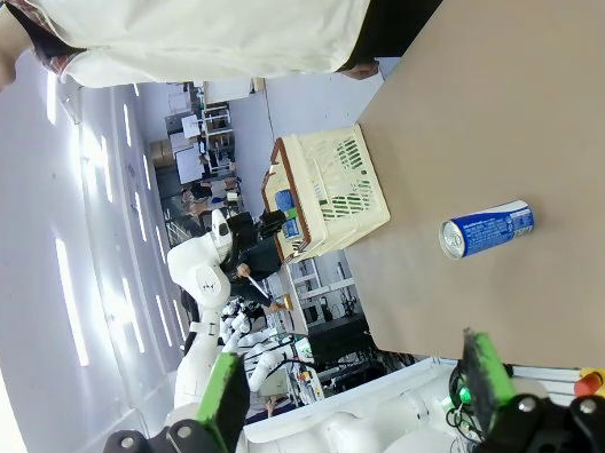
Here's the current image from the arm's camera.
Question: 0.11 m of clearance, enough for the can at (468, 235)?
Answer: yes

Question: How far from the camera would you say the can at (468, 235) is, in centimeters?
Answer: 52.4 cm

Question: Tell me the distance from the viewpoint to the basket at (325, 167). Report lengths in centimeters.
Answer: 92.9 cm

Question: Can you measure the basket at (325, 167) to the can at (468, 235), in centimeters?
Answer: 48.5 cm

